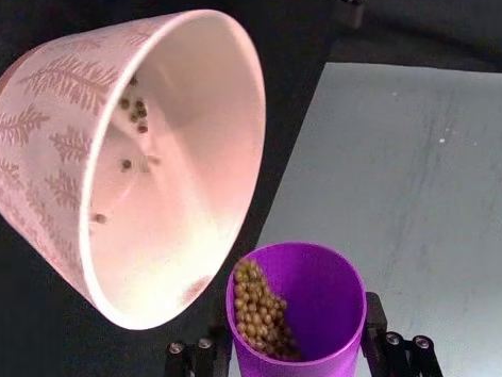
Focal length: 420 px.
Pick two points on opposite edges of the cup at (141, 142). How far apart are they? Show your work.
Physical size ≈ 12.4 cm
Endpoints: (36, 249), (248, 36)
Size in the image = √((248 - 36)² + (249 - 36)²) = 301 px
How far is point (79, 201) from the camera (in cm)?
12.3
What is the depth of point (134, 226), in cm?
22.7
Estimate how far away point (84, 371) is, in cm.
26.0
